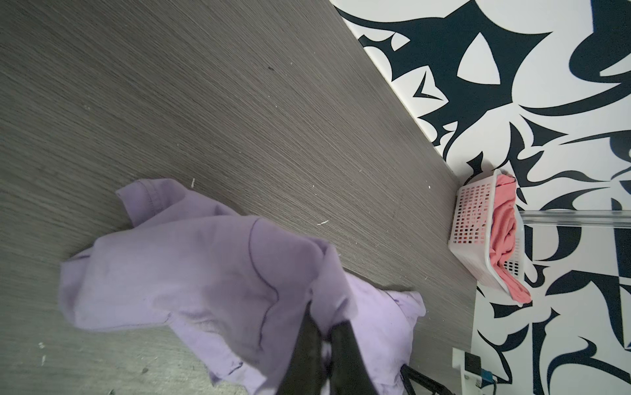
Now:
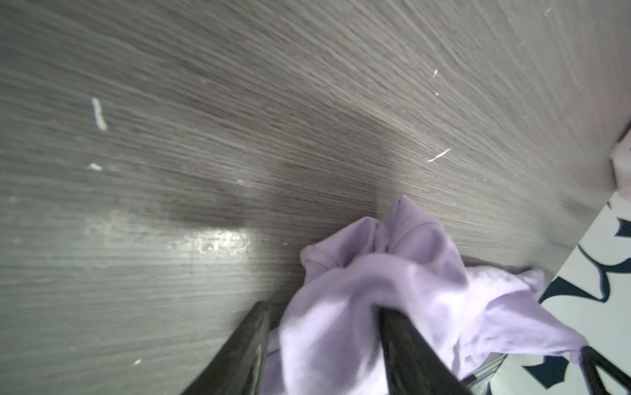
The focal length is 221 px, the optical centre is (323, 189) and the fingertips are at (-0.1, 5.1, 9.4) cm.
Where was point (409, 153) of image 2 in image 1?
[306, 217]
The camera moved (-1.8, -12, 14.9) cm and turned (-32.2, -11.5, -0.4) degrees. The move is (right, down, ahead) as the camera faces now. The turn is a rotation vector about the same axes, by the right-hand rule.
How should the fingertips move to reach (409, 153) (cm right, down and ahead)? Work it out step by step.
Match in image 1: (306, 217)
Lens distortion: small, but non-square pixels can throw off triangulation
Estimated depth ≈ 15.1 cm
Right of the camera ≈ 5.9 cm
Down from the camera ≈ -2.3 cm
From the fingertips = (right, down, depth) - fingertips = (5.9, -2.3, 15.1) - (-0.1, 5.1, 9.4) = (6.0, -7.4, 5.7) cm
If I closed now, would that point be between the fingertips? no
